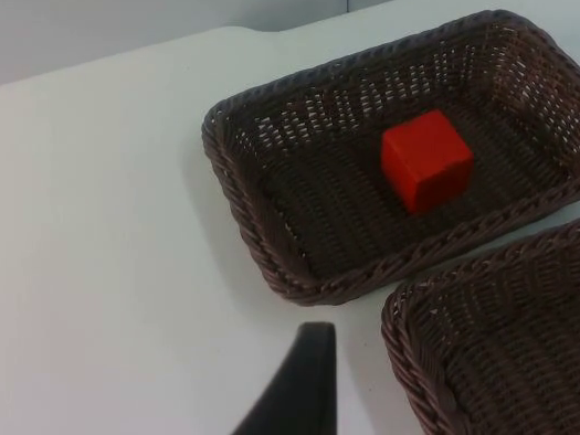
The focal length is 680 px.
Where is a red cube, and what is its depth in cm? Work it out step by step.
Pixel: (426, 159)
Opposite edges: (406, 122), (447, 200)
Apparent size = sqrt((447 - 406)^2 + (200 - 122)^2) = 88 px
Actual size: about 6.8 cm
Distance = focal length * actual size / apparent size = 680 * 6.8 / 88 = 52.5 cm
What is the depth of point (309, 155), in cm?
55.8
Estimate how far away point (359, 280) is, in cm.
42.5
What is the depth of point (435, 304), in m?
0.439
